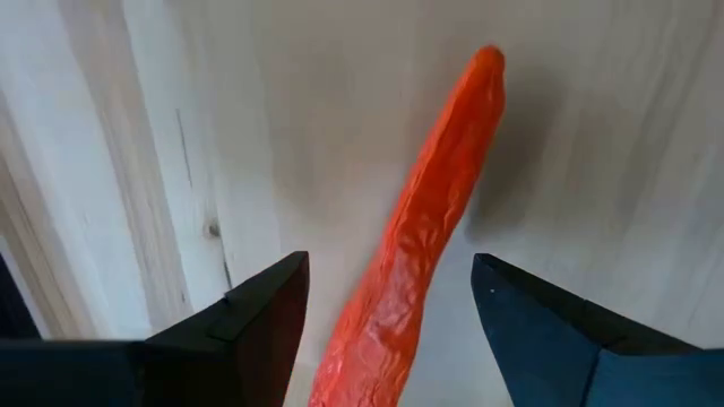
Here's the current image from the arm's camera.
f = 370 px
What's farther from the viewpoint: the surface at <287, 32> or the surface at <197, 325>? -> the surface at <287, 32>
Depth estimate for the long red chili at <424, 226>, please. No need to be exact. -> 10 centimeters
Is it the case that the surface at <566, 19> lies farther from the camera than the surface at <355, 315>? -> no
